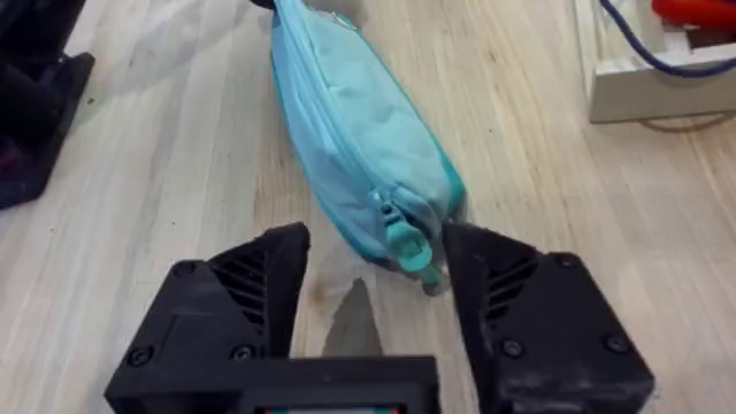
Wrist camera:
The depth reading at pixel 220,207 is 32.3 centimeters.
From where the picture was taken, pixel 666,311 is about 19.7 centimeters away.
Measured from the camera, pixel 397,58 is 33.8 centimeters away.
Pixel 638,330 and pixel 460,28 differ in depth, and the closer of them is pixel 638,330.
